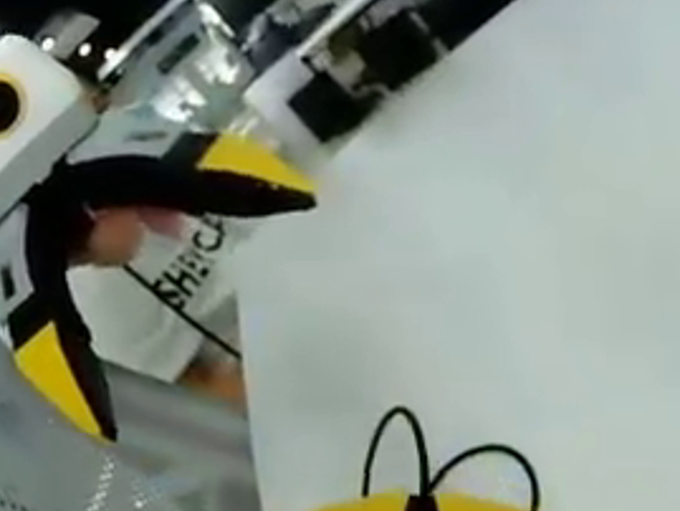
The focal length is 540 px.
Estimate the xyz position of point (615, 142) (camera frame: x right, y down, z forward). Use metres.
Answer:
(0.128, -0.052, 0.223)

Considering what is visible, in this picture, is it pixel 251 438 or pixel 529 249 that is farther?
pixel 251 438

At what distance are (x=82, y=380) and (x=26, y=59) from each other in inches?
5.45

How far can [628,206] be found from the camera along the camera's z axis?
0.188 m

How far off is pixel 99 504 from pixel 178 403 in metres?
0.087

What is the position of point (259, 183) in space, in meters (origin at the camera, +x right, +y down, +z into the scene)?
(-0.027, -0.024, 0.177)

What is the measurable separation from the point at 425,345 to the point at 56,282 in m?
0.153

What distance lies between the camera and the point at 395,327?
9.64 inches

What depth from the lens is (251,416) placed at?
28.0cm

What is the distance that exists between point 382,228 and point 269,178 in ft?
0.540

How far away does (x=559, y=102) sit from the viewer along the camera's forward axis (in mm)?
288

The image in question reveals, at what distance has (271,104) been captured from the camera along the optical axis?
10.658 feet

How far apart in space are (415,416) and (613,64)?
9.27 inches

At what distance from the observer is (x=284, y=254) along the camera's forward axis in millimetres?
428

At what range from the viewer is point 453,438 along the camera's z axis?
0.173 m

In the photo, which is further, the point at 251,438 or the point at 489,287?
the point at 251,438

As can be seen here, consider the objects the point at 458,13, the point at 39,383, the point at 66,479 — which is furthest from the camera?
the point at 458,13

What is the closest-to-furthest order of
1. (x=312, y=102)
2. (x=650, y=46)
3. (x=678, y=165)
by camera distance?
(x=678, y=165), (x=650, y=46), (x=312, y=102)

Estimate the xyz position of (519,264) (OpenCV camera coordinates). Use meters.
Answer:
(0.074, 0.004, 0.213)

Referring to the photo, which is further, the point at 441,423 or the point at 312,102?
the point at 312,102

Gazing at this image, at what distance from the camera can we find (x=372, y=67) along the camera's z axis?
9.648 ft

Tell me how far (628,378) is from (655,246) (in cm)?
5.4

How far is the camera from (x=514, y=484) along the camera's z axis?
0.467ft
